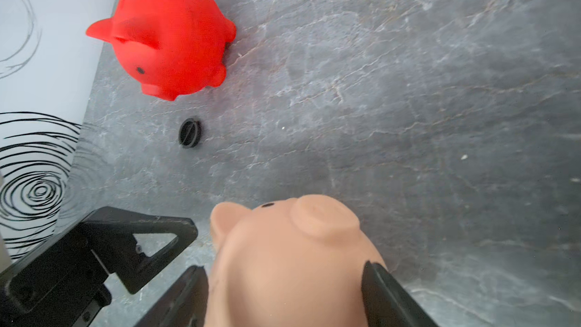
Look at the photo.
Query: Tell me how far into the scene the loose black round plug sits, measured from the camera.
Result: approx. 28.4 cm
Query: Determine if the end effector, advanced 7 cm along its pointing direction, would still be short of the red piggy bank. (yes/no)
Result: yes
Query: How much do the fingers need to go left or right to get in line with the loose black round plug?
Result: 11.7 cm to the left
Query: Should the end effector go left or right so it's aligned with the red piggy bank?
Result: left
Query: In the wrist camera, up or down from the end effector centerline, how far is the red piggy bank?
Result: 7.7 cm up
